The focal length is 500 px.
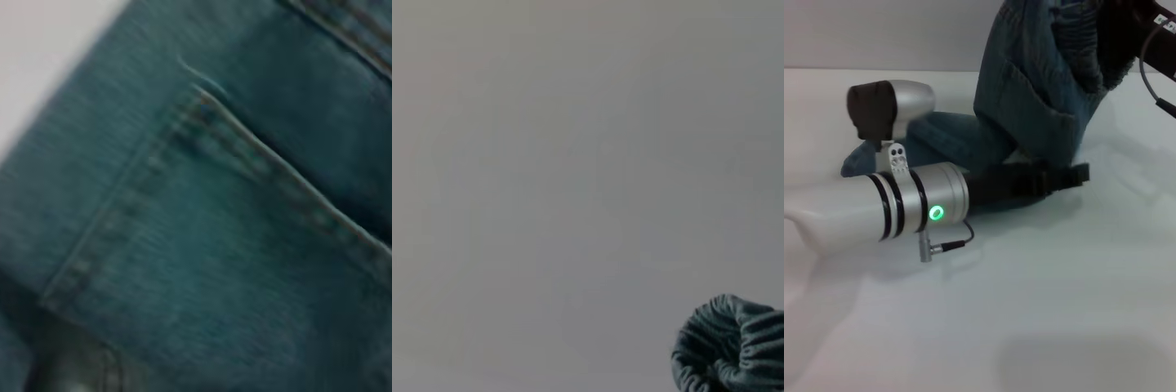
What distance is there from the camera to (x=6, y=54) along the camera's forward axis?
12.06 inches

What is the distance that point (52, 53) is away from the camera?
0.322 m

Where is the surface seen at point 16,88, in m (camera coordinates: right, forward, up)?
(-0.117, 0.327, 0.071)

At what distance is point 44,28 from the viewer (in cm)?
30.7

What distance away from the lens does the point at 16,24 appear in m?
0.296

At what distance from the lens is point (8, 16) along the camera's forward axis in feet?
0.954

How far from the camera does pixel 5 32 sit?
0.296m

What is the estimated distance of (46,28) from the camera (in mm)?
308

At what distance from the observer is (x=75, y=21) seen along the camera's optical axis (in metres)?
0.315

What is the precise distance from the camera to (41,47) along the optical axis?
0.315 metres
